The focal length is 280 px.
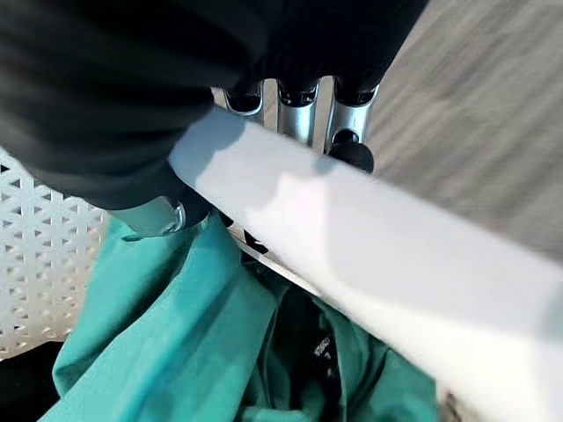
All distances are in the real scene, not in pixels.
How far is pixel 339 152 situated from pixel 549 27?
886 mm

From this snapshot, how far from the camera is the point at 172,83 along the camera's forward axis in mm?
51

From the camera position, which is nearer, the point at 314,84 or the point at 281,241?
the point at 281,241

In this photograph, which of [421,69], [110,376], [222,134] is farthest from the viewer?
[421,69]

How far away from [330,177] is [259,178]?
0.054 feet

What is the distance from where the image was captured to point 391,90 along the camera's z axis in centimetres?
78.4

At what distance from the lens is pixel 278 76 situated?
0.078 metres

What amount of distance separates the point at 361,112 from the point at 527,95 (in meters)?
0.771

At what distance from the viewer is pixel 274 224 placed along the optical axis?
65 millimetres

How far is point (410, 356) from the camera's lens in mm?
60

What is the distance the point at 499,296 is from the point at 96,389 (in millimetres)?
116

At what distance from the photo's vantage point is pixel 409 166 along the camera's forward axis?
72.2 cm

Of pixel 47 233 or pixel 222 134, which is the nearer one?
pixel 222 134

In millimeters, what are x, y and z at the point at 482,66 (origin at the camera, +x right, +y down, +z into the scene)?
(519, -383, 672)

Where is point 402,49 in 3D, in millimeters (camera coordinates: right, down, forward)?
(384, -500, 798)

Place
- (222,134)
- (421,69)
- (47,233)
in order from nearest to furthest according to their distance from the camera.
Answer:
1. (222,134)
2. (47,233)
3. (421,69)

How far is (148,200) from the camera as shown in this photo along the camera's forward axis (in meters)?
0.075

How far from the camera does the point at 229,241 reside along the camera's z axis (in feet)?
0.337

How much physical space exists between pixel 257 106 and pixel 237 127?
0.051 m

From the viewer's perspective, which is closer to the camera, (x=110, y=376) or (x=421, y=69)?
(x=110, y=376)

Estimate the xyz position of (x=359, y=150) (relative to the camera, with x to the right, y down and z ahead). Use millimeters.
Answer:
(36, -29, 111)

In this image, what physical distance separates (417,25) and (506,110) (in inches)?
14.63

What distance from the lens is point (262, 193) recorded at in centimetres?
6.5
